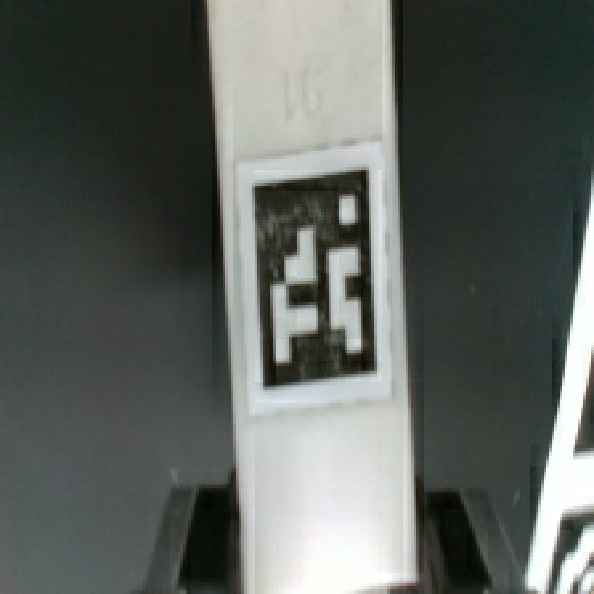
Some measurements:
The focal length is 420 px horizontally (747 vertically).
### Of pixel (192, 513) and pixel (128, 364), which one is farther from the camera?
pixel (128, 364)

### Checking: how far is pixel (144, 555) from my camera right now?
11.8cm

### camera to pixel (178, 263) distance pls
10.5cm

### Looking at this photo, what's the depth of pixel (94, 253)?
10.0cm

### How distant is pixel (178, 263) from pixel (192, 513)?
4.0cm

